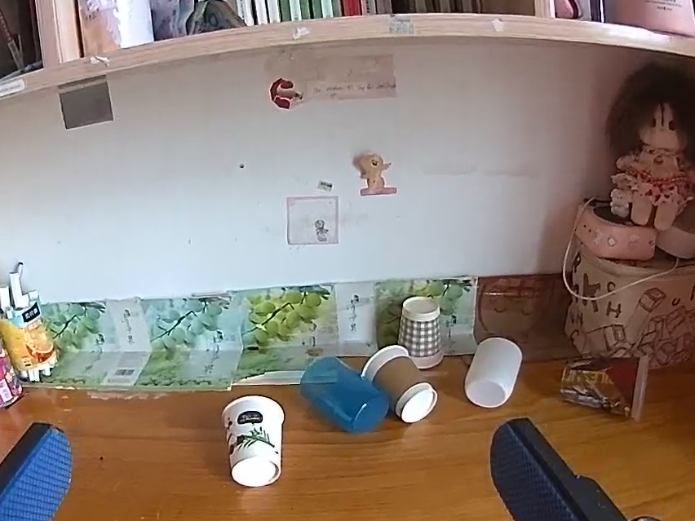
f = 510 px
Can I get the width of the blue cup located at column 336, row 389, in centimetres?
6.6 cm
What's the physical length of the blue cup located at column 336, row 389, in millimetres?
114 mm
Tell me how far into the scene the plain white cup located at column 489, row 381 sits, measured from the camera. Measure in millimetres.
573 mm
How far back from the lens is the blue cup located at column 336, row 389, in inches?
23.5 in
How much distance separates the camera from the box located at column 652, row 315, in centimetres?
55.6 cm
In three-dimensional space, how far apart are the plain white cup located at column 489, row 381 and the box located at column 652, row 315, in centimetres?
26.6 cm
